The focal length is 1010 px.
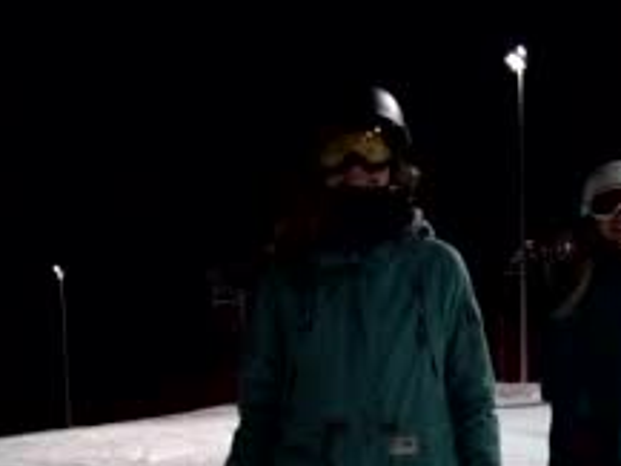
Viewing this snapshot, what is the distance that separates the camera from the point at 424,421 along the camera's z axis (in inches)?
114

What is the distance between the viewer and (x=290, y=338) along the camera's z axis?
304cm

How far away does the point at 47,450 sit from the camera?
43.2ft

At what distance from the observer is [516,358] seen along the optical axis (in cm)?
2823

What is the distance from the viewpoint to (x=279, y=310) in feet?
10.2

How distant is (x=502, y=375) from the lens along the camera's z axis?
1086 inches

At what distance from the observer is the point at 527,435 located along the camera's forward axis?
1141 centimetres

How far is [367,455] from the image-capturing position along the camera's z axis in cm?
285
